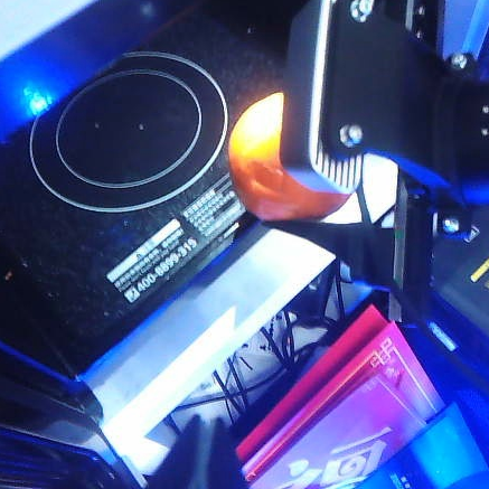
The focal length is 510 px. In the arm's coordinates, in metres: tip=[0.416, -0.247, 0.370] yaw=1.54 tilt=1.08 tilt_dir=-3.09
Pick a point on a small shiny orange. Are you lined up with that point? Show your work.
Small shiny orange: pixel (267, 191)
Spot straight below the gripper: below the image
Offset right in the image ≈ -0.003 m
Offset up in the image ≈ 0.136 m
Image right, in the arm's axes = (cos(yaw), sin(yaw)) = (cos(1.54), sin(1.54)) = (0.031, 1.000)
Image up, in the arm's axes = (-sin(yaw), cos(yaw)) = (-1.000, 0.031)
Move = offset right · image right + offset up · image up = -0.003 · (0.031, 1.000) + 0.136 · (-1.000, 0.031) = (-0.136, 0.001) m
New position = tip + move = (0.416, -0.247) + (-0.136, 0.001) = (0.280, -0.246) m
Length of the move = √((-0.136)² + 0.001²) = 0.136 m
Lined up (within 0.02 m)? 0.136 ≥ 0.02, so no
